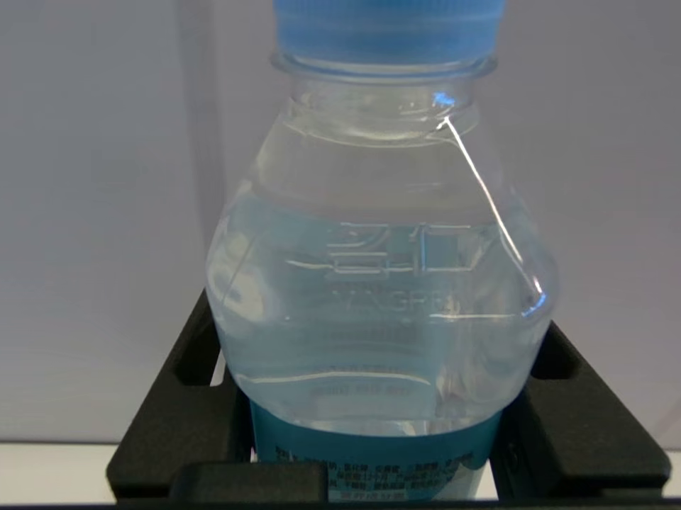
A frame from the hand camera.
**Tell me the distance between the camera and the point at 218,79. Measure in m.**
0.229 meters.

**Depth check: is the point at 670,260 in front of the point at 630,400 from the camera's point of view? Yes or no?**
Yes.

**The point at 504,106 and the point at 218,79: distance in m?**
0.149 meters.

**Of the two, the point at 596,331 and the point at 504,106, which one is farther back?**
The point at 596,331.

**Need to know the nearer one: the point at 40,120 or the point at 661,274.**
The point at 40,120.

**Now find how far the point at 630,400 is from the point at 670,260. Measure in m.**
0.172 meters.

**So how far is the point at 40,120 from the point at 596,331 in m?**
0.398 meters.

